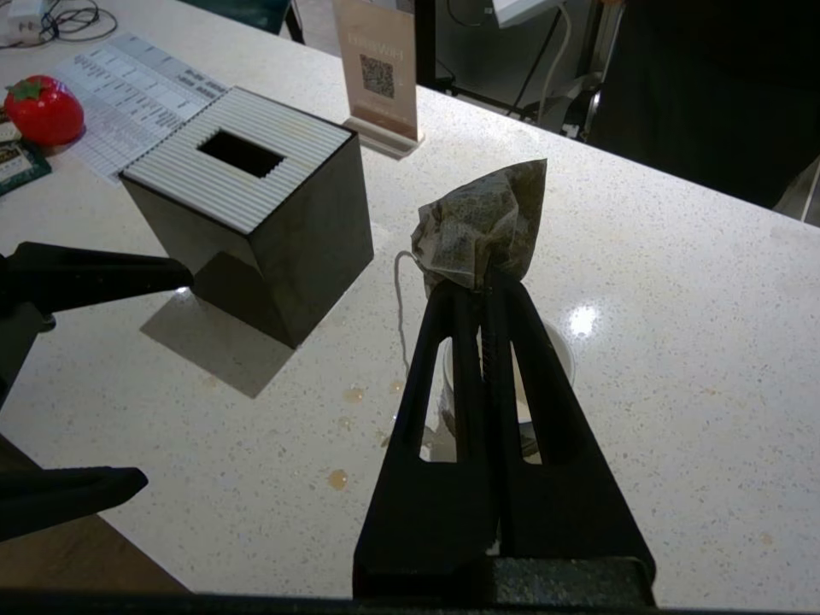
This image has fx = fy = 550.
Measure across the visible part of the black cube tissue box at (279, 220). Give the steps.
Real span ≈ 19.5 cm
Endpoints: (198, 113), (339, 298)
Span in pixels = sqrt((339 - 198)^2 + (298 - 113)^2) = 233 px
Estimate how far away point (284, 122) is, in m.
0.442
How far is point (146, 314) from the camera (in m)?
0.530
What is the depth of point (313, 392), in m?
0.476
